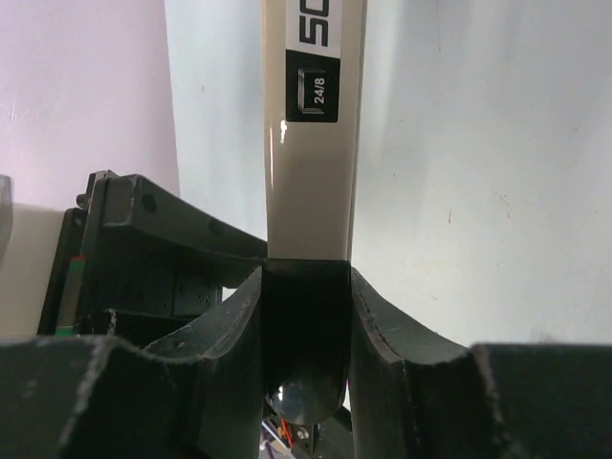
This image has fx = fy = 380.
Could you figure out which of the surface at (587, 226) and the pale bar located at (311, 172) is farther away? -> The surface at (587, 226) is the more distant one.
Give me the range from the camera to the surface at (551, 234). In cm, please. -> It's 22.0 cm away.
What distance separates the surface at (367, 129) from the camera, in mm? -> Roughly 308 mm from the viewpoint.
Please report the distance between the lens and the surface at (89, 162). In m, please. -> That's 0.551 m.
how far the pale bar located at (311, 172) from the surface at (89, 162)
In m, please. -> Roughly 0.551 m in a straight line.
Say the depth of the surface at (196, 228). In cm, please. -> 15.2 cm.
